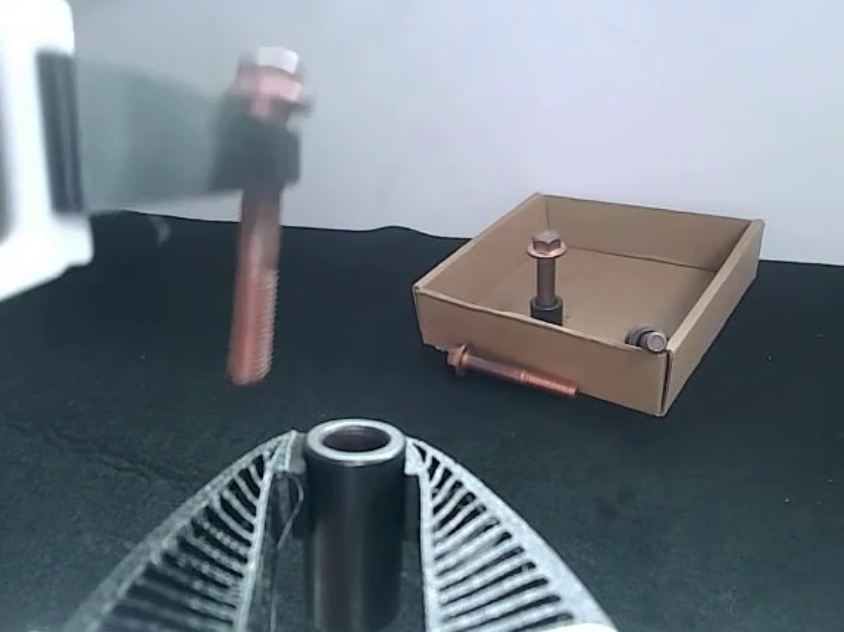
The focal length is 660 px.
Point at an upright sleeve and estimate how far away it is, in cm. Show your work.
Location: (355, 546)
Edges: (304, 527), (403, 526)
Apparent span = √((403 - 304)² + (527 - 526)²) = 99 px
True span ≈ 1.9 cm
Depth = focal length × true span / apparent span = 660 × 1.9 / 99 = 12.7 cm
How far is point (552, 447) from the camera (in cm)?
34.1
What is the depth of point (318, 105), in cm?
62.0
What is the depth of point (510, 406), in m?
0.376
